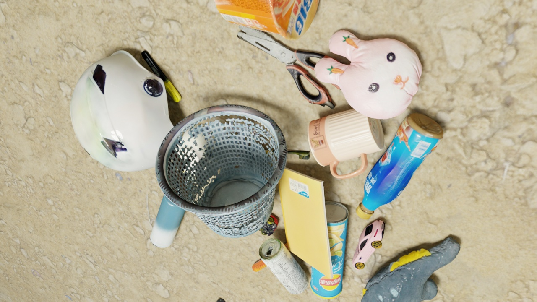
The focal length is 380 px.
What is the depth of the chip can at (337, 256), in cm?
80.2
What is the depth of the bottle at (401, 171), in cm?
66.1
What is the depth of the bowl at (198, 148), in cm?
82.9
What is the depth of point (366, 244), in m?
0.744
